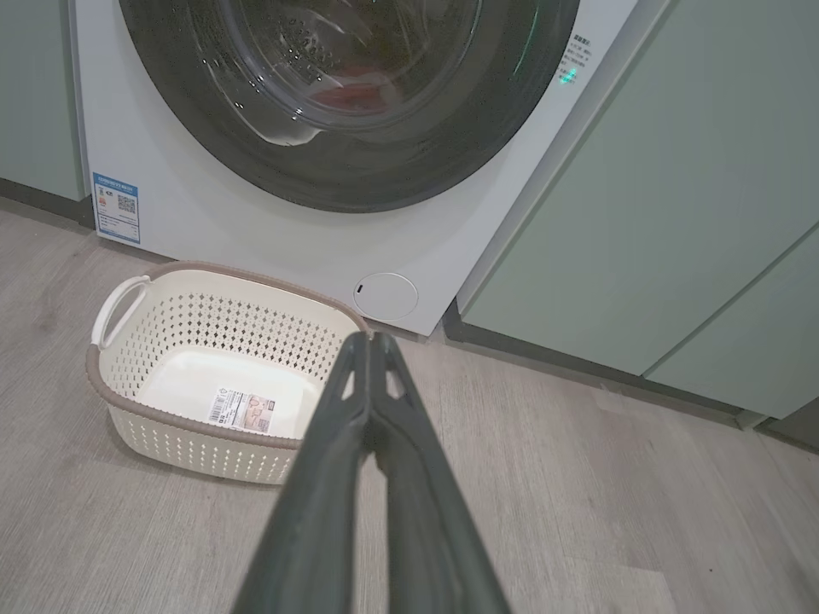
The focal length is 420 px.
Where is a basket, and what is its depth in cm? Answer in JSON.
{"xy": [208, 365], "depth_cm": 61.3}
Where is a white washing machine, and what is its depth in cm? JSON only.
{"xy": [318, 133], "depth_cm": 53.0}
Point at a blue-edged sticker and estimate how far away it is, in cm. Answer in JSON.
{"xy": [113, 193], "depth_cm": 63.5}
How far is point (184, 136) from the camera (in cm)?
56.6
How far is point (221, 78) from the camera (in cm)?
50.7
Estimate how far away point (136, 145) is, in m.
0.581
